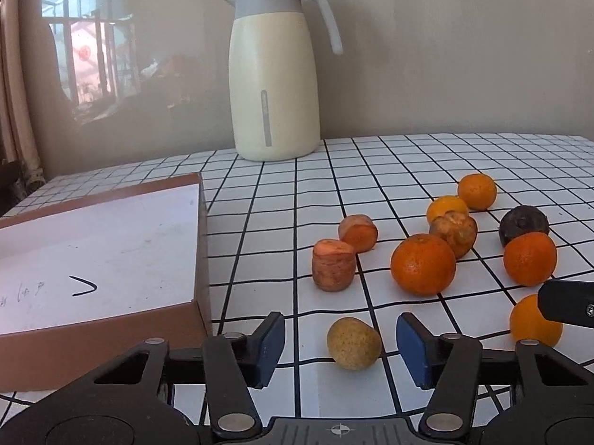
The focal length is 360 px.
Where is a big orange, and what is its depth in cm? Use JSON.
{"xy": [424, 263], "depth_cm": 21.1}
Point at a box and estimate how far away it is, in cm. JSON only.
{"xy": [65, 284], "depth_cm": 23.6}
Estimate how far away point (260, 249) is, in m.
0.289
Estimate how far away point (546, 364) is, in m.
0.079
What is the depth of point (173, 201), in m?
0.325
